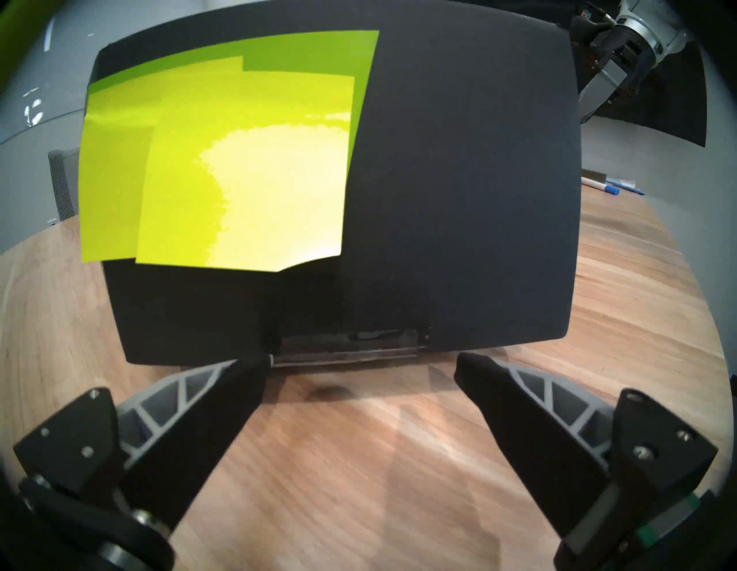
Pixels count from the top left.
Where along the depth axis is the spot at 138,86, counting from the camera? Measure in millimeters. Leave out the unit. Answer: 90
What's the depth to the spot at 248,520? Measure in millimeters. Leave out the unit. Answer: 92
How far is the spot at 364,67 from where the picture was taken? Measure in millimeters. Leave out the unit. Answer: 97
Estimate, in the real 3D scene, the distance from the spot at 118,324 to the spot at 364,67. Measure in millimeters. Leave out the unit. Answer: 152
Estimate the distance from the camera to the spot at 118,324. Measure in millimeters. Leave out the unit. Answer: 112
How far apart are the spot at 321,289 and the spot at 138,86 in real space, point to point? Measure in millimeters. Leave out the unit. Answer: 115
